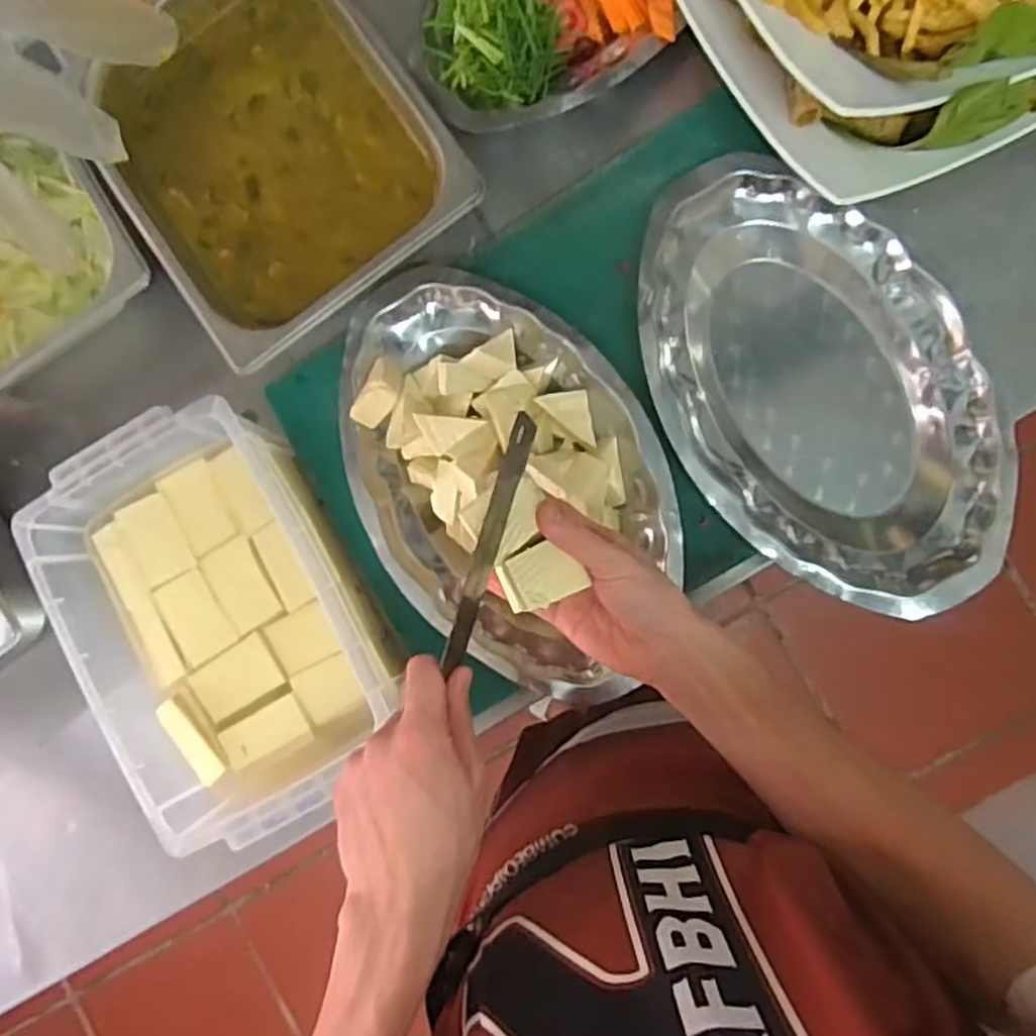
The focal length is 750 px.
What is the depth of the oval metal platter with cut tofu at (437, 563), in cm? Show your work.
Edges: (368, 299), (627, 690)
Real span: about 39.0 cm
Span in the image = sqrt((627 - 368)^2 + (690 - 299)^2) = 469 px
Distance from the camera = focal length * real span / span in the image = 750 * 39.0 / 469 = 62.4 cm
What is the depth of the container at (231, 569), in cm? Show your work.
Edges: (110, 432), (318, 826)
Real span: about 37.6 cm
Span in the image = sqrt((318 - 110)^2 + (826 - 432)^2) = 446 px
Distance from the camera = focal length * real span / span in the image = 750 * 37.6 / 446 = 63.2 cm
